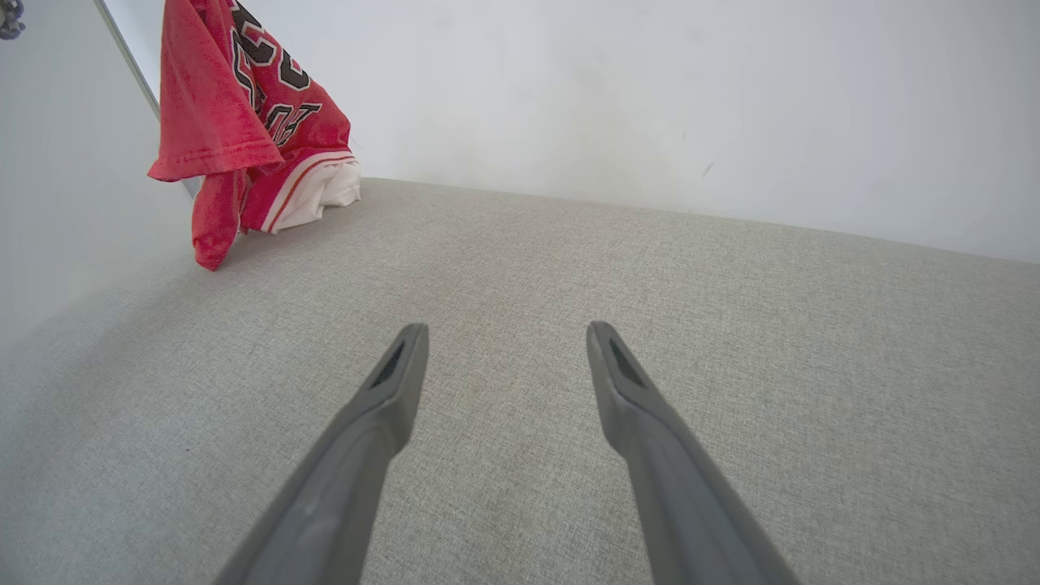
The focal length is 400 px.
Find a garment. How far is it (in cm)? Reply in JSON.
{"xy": [244, 106], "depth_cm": 30.1}
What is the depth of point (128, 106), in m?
0.811
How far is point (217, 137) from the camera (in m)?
0.301
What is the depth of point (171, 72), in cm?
28.7
